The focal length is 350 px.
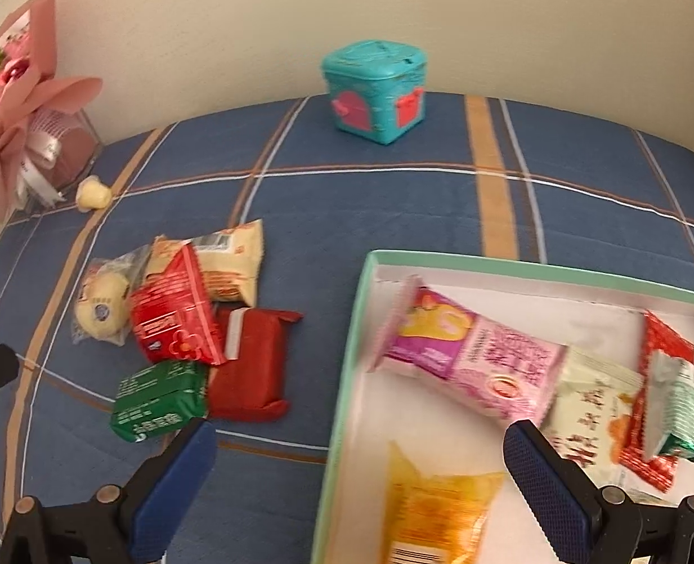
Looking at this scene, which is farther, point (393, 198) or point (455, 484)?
point (393, 198)

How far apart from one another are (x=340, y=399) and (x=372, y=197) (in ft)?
0.546

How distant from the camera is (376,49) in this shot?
0.266 metres

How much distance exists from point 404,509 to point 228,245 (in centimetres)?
19.3

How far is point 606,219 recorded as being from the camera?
23.3cm

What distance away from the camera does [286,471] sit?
0.572 ft

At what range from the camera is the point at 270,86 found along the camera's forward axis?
415 millimetres

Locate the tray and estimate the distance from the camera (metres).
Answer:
[346,367], 0.173 metres

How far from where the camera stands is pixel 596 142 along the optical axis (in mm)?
293

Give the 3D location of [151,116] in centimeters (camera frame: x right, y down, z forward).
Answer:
(-31.3, -27.4, 44.9)

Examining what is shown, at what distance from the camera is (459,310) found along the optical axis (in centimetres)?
17.4

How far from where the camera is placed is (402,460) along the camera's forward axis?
0.485 feet

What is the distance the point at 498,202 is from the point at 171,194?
0.311 meters

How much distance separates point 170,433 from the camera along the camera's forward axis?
0.630ft

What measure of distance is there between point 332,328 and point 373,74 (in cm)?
20.6

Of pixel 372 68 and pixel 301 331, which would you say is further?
pixel 372 68

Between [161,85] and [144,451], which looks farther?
[161,85]

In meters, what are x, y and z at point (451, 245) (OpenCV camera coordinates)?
(0.073, -0.026, 0.236)
